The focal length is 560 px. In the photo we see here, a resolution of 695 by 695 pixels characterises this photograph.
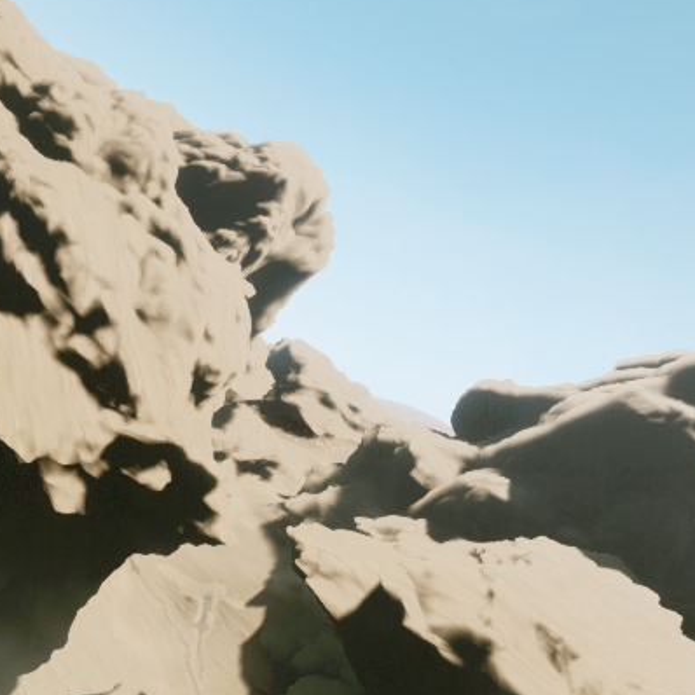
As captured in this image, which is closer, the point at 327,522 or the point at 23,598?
the point at 23,598

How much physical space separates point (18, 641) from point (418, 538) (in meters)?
38.8

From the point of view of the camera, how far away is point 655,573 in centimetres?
5673

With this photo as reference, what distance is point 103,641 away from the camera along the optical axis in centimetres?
4332

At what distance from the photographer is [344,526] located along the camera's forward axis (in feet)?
229

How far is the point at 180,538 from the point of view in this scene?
35.6m

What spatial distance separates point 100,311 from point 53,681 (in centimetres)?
2553

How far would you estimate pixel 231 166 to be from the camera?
6207 centimetres

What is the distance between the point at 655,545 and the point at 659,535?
112 cm

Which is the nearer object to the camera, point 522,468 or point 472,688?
point 472,688

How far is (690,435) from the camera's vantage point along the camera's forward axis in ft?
208

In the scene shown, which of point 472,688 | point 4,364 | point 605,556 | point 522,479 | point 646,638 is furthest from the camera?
point 522,479

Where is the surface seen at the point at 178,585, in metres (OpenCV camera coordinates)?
(-17.97, 25.25, 57.53)

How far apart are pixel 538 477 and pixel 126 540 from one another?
167 ft

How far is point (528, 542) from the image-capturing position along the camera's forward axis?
172ft

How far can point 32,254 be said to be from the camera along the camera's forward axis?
3477 cm

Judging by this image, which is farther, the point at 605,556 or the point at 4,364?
the point at 605,556

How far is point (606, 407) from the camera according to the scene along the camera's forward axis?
70.0 meters

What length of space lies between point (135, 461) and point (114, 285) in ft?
40.9

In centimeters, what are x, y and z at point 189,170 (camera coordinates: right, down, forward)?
(-1701, -1880, 5941)

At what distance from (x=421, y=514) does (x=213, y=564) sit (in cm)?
2540

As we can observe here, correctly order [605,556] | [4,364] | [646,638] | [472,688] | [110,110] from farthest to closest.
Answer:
[605,556], [110,110], [646,638], [472,688], [4,364]

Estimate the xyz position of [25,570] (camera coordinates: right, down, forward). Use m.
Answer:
(-18.47, 12.73, 30.68)
